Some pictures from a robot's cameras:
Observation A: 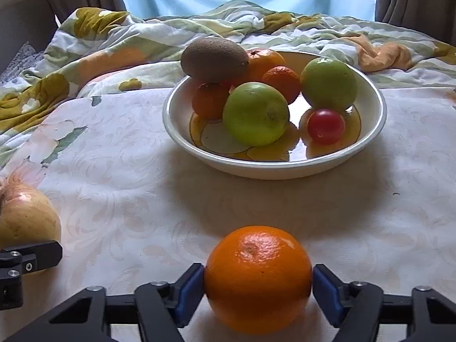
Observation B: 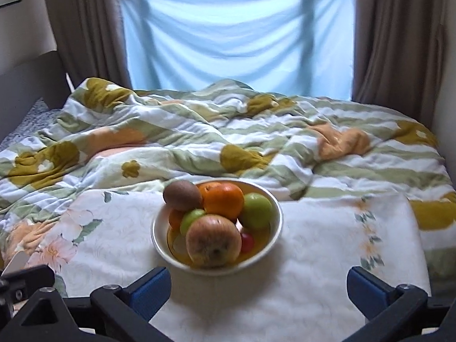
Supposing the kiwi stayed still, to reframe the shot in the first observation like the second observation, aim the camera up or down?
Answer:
up
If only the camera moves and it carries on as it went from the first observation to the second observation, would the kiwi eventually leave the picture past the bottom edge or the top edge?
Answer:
the bottom edge
